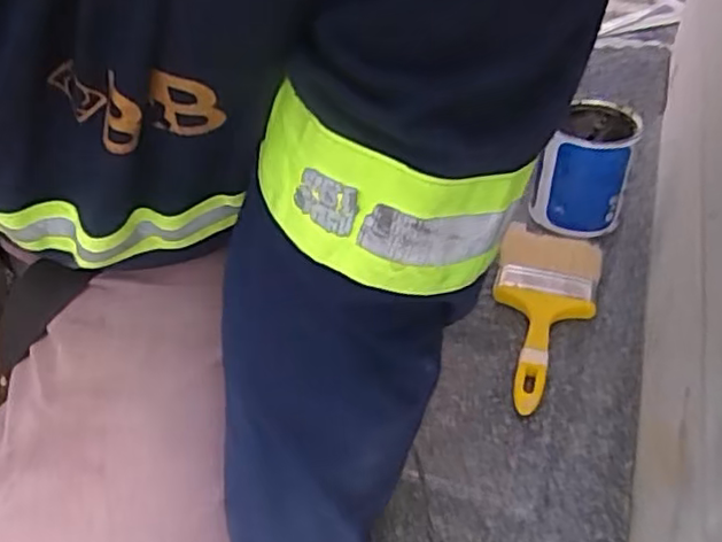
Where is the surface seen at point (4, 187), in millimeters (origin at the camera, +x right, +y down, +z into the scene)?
(-152, -35, 308)

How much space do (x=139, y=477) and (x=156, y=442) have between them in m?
0.018

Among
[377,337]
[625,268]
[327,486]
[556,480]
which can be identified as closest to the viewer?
[377,337]

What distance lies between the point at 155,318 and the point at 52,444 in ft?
0.265

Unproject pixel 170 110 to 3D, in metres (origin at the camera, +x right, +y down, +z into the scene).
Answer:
(-0.066, -0.055, 0.250)

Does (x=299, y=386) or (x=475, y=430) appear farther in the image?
(x=475, y=430)

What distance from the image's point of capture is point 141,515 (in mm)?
331

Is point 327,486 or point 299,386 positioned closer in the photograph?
point 299,386

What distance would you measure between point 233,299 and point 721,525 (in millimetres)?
231

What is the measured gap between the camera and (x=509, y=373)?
0.644 meters

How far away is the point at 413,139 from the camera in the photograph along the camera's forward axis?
0.671ft

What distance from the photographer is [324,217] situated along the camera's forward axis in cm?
23.4

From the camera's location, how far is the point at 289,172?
23.5 cm

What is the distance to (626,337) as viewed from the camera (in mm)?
687

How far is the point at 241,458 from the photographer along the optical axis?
1.031 feet

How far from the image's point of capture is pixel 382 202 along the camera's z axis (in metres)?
0.224

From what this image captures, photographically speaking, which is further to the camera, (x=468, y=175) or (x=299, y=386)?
(x=299, y=386)

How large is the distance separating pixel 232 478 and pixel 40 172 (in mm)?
156

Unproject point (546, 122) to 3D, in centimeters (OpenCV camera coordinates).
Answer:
(6.1, -4.9, 23.8)

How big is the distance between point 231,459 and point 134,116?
0.157 m

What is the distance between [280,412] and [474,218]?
0.360ft

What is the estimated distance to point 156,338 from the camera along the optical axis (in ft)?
1.248

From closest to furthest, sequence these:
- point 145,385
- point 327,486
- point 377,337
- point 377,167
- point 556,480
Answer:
point 377,167 → point 377,337 → point 327,486 → point 145,385 → point 556,480
